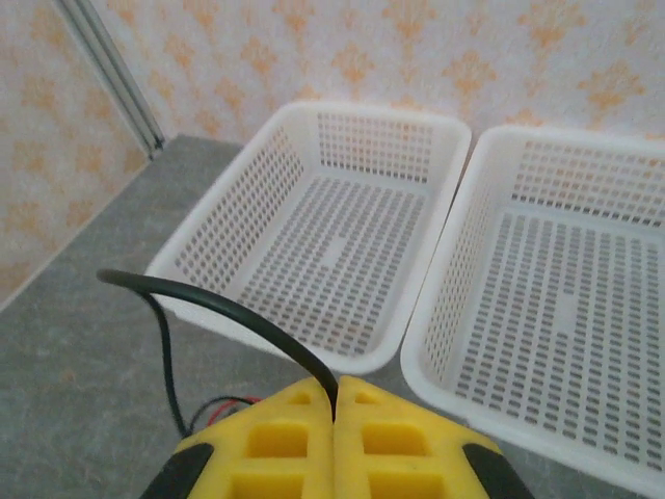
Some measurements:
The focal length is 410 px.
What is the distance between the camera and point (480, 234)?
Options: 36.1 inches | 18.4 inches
18.4 inches
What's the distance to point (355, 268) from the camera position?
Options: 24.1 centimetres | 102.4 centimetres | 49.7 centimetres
49.7 centimetres
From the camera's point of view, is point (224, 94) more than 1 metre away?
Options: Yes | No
No
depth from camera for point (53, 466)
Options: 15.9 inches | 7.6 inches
15.9 inches
